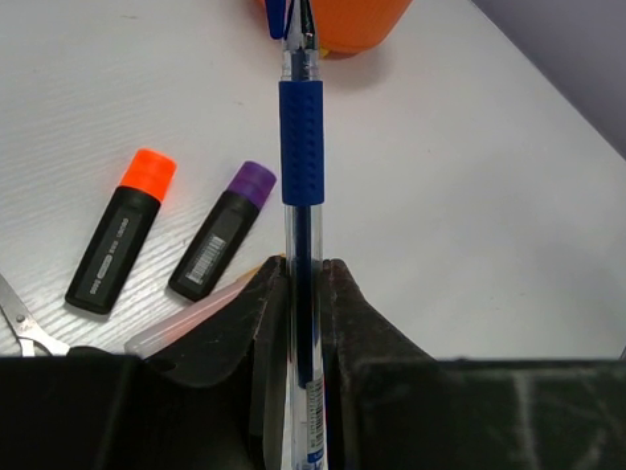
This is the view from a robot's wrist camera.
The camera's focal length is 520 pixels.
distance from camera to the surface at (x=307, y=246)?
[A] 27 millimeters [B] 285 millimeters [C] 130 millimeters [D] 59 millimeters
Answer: C
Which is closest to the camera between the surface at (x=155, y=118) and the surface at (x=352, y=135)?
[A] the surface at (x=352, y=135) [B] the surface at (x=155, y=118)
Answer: B
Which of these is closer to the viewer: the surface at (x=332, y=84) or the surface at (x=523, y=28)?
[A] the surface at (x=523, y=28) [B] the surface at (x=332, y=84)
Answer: B
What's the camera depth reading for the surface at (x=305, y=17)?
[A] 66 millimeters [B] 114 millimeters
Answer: B
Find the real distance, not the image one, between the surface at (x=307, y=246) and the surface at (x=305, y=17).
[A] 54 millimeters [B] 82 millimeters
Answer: A
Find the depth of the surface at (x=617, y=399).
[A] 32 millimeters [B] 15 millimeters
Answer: A
